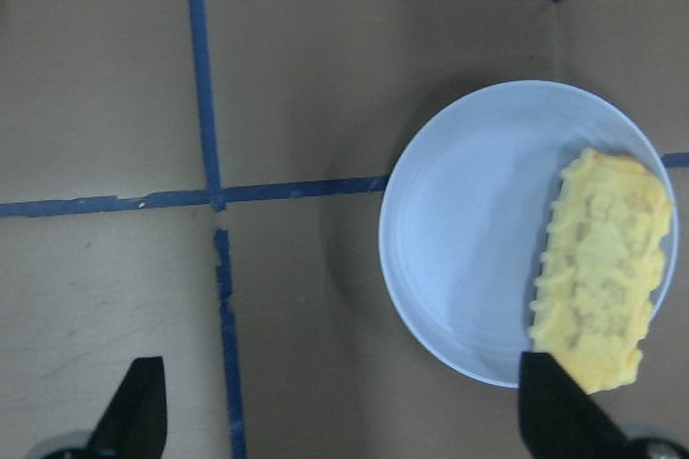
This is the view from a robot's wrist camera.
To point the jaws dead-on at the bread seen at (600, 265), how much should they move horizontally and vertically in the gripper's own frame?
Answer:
You'd move 18.8 centimetres right and 3.3 centimetres down.
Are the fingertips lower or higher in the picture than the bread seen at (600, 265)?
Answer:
In the picture, the fingertips appear lower than the bread seen at (600, 265).
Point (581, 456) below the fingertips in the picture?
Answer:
Yes.
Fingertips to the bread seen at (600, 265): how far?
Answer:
Something like 28.6 centimetres.
